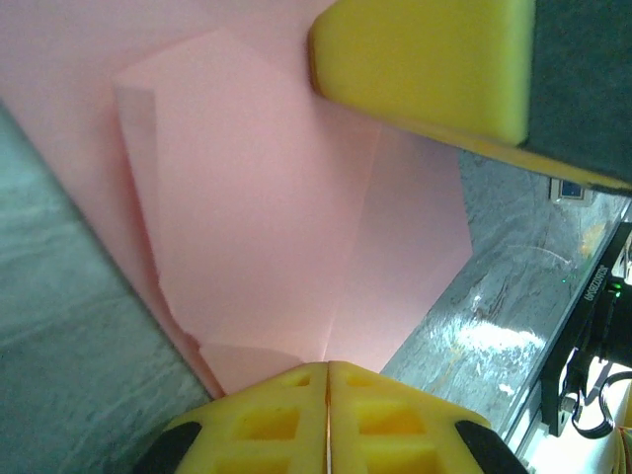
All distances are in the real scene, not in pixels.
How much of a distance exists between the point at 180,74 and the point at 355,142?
0.043m

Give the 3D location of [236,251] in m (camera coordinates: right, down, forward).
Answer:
(-0.016, 0.003, 0.073)

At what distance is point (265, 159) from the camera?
2.92 inches

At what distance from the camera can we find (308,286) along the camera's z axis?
88mm

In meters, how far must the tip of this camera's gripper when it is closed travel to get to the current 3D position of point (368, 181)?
0.050

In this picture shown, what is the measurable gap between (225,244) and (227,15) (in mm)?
39

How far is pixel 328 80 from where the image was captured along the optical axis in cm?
7.3

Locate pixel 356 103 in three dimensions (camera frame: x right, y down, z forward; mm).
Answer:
(7, -24, 70)

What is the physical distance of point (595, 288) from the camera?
0.290m

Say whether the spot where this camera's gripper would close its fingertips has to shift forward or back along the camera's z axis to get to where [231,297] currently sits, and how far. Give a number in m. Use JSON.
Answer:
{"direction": "back", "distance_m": 0.019}

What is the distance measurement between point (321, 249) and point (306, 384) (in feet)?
0.096

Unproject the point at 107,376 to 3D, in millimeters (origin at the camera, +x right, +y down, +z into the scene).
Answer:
(-34, 22, 61)

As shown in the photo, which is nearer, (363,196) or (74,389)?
(74,389)

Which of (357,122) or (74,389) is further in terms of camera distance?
(357,122)

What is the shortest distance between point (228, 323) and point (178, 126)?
37 millimetres

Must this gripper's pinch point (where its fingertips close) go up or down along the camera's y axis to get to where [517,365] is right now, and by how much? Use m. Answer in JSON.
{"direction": "down", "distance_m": 0.034}

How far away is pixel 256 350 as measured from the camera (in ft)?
0.265

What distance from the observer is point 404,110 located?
6.4 centimetres

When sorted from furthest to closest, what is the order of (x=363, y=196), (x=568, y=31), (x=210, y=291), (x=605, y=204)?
(x=605, y=204) > (x=363, y=196) > (x=210, y=291) > (x=568, y=31)

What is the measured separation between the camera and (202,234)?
0.068m

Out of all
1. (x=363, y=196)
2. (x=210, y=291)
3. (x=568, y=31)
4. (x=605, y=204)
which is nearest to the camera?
(x=568, y=31)

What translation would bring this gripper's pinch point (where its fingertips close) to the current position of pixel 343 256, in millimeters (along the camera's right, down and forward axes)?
(4, -30, 2)

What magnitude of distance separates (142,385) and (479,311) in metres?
0.133

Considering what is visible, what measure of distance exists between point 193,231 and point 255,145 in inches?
0.77

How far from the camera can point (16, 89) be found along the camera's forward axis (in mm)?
47

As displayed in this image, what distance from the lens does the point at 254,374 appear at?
0.082 meters

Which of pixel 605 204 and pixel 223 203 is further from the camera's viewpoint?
pixel 605 204
